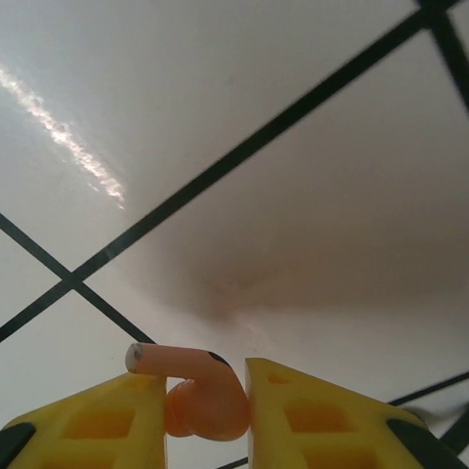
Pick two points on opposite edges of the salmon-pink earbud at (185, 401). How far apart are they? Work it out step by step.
Real span ≈ 2.0 cm
Endpoints: (182, 435), (192, 349)
Span in pixels = √((192 - 182)² + (435 - 349)²) = 87 px
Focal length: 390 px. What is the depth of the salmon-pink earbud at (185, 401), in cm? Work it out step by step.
Depth = focal length · real span / span in pixels = 390 · 2.0 / 87 = 9.0 cm
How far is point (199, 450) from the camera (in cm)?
14.7
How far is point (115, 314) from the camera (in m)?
0.111
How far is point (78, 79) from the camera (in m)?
0.078
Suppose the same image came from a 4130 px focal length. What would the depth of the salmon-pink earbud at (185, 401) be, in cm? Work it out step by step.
Depth = focal length · real span / span in pixels = 4130 · 2.0 / 87 = 94.9 cm
